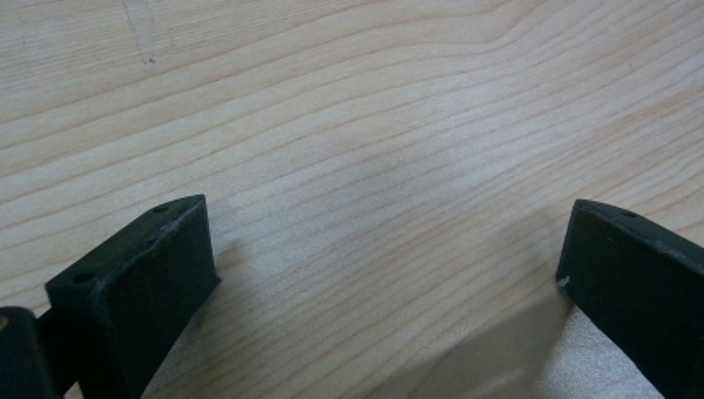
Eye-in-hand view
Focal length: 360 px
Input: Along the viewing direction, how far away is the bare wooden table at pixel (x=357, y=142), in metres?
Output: 0.14 m
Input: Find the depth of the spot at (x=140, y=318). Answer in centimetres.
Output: 6 cm
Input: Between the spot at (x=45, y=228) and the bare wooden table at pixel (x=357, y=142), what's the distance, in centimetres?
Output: 11 cm
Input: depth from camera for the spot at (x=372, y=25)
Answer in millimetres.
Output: 153 mm
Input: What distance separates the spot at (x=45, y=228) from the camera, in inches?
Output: 5 in
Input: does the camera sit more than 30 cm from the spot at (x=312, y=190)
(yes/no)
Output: No
